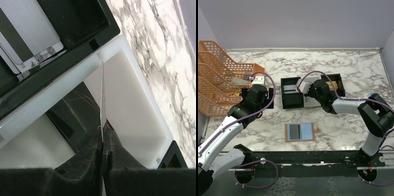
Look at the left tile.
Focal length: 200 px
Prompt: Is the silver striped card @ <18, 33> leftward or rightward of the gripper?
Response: left

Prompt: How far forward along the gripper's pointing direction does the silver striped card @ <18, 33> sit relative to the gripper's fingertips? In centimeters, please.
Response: approx. 7.7 centimeters

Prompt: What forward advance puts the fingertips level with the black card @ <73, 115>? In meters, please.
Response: approx. 0.046 meters

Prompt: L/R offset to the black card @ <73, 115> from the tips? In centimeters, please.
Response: left by 3.6 centimeters

